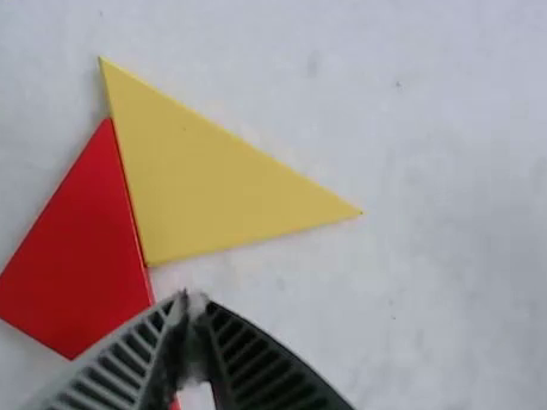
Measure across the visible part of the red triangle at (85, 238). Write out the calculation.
Real size ≈ 3.7 cm
Edge pixels: (43, 210), (148, 280)
Size in the image = √((148 - 43)² + (280 - 210)²) = 126 px
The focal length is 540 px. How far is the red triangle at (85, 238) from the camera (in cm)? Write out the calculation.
Depth = focal length · real size / size in the image = 540 · 3.7 / 126 = 15.9 cm
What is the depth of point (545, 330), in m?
0.158
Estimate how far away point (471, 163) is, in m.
0.160
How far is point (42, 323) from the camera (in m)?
0.158
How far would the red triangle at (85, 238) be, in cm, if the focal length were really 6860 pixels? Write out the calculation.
Depth = focal length · real size / size in the image = 6860 · 3.7 / 126 = 201.4 cm
